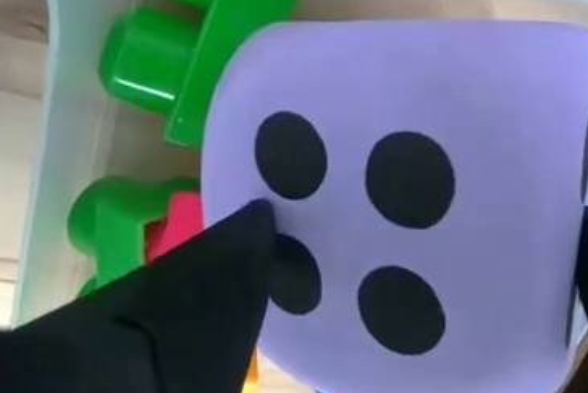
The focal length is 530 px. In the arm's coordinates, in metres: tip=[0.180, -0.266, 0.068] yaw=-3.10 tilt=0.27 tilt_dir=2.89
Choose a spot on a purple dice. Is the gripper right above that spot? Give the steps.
Purple dice: pixel (411, 131)
Going straight down, the gripper lands at: (424, 224)
Gap right in the image ≈ -0.006 m
Gap up in the image ≈ 0.025 m
Image right, in the arm's axes = (cos(yaw), sin(yaw)) = (cos(-3.10), sin(-3.10)) = (-0.999, -0.042)
Image up, in the arm's axes = (-sin(yaw), cos(yaw)) = (0.042, -0.999)
Move = gap right * image right + gap up * image up = -0.006 * (-0.999, -0.042) + 0.025 * (0.042, -0.999) = (0.007, -0.025) m
New position = tip + move = (0.180, -0.266) + (0.007, -0.025) = (0.187, -0.291) m
Distance to move = sqrt(0.007^2 + (-0.025)^2) = 0.026 m
Lined up (within 0.02 m)? 0.026 >= 0.02, so no
